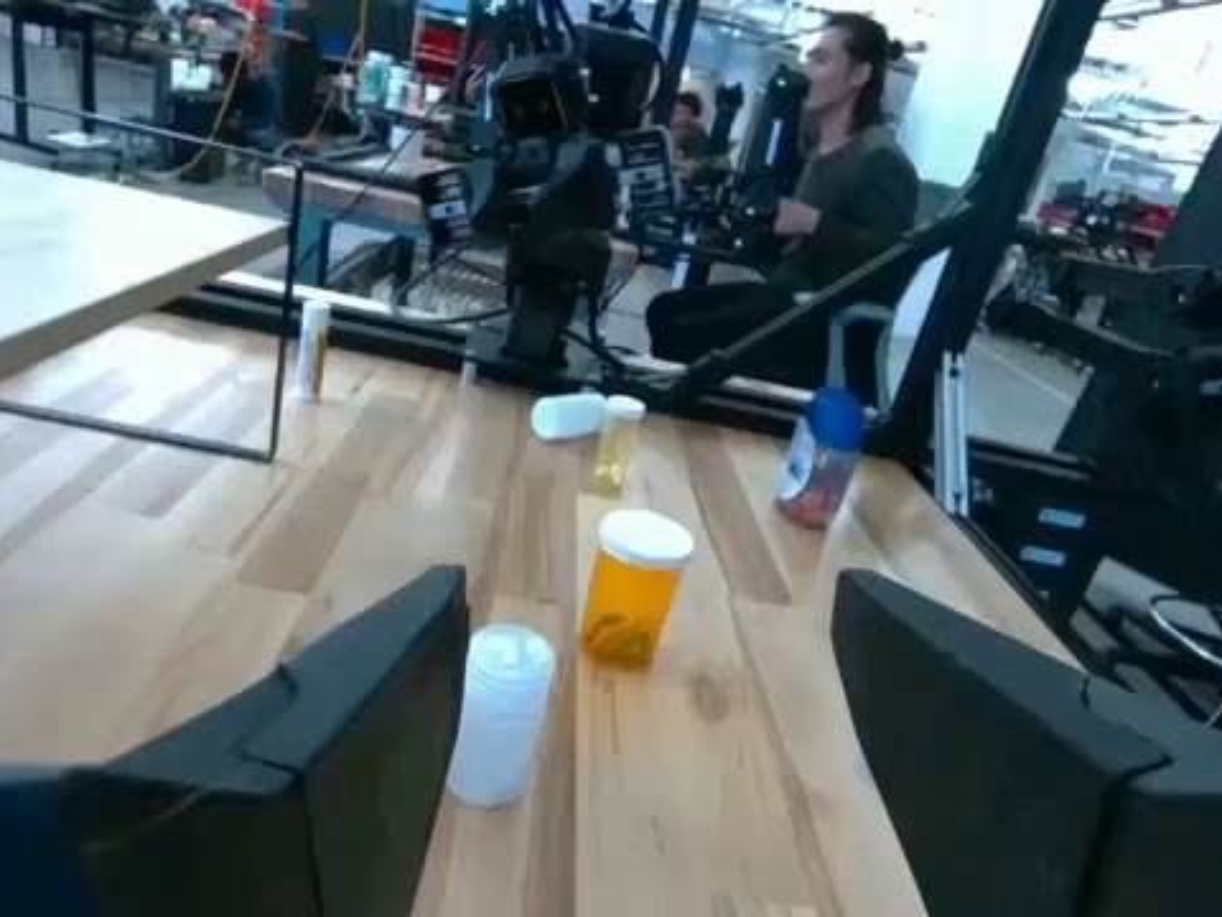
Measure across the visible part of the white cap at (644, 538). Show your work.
Actual size ≈ 4.5 cm
Edges: (599, 538), (693, 538)
Size in the image = 693 - 599 = 94 px
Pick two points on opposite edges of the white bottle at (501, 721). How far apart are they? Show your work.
Actual size ≈ 7.0 cm
Edges: (488, 805), (517, 626)
Size in the image = √((517 - 488)² + (805 - 626)²) = 181 px
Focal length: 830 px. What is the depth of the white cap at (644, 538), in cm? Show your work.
Depth = focal length × actual size / size in the image = 830 × 4.5 / 94 = 39.7 cm
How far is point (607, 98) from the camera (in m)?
0.591
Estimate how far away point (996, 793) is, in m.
0.073
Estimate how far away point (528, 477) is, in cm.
58.0
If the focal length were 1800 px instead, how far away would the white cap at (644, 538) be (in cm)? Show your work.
Depth = focal length × actual size / size in the image = 1800 × 4.5 / 94 = 86.2 cm
